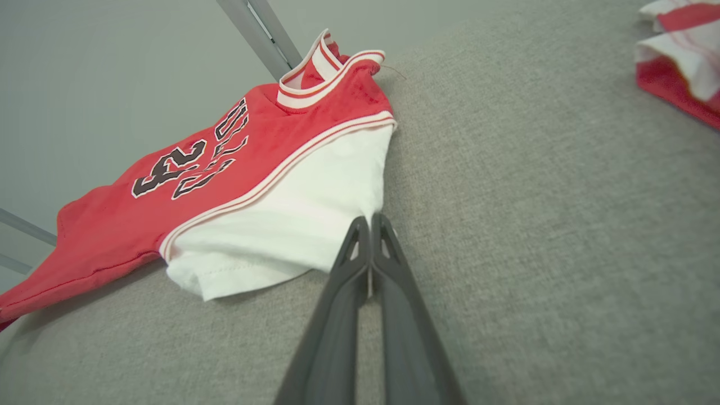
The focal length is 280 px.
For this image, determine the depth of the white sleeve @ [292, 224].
~13.8 cm
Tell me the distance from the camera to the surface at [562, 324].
~7.9 cm
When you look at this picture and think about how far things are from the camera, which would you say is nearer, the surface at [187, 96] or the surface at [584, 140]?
the surface at [584, 140]
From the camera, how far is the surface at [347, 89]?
~18.4 cm
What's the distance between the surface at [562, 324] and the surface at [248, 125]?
~21.9 cm
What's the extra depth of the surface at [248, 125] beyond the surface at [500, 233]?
~11.1 cm
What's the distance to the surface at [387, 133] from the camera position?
~15.4 cm
